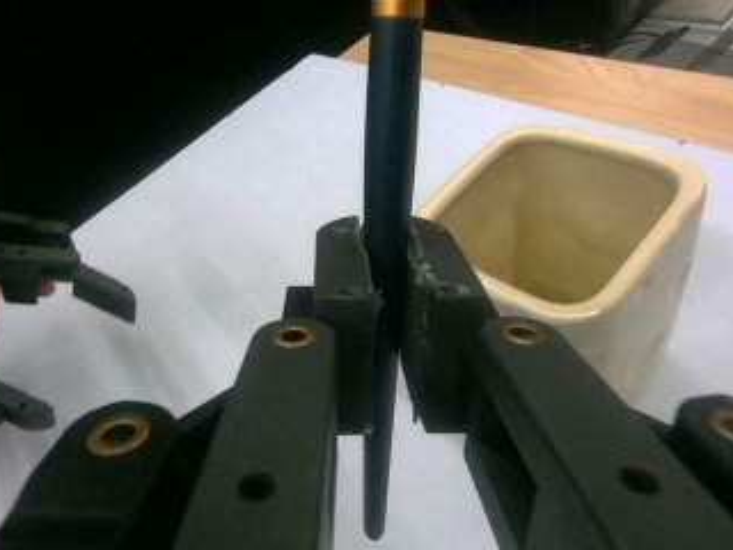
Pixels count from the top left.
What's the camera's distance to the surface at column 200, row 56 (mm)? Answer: The depth is 848 millimeters.
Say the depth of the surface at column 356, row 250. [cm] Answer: Depth: 9.8 centimeters.
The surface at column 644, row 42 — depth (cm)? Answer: I'd say 155.5 centimeters.
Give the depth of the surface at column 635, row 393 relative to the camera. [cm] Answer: Somewhere near 23.0 centimeters.
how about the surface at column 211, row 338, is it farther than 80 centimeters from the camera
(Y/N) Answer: N
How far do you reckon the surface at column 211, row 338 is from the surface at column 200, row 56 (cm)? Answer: About 68.9 centimeters.
